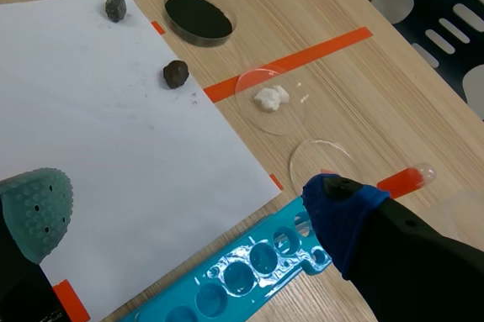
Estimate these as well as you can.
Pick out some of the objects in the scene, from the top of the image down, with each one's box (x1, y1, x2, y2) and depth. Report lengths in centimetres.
- dark rock: [162, 61, 189, 88], 32.7 cm
- white chunk: [274, 85, 290, 103], 37.2 cm
- white chunk: [254, 88, 280, 112], 35.8 cm
- clear glass dish: [421, 189, 484, 251], 39.5 cm

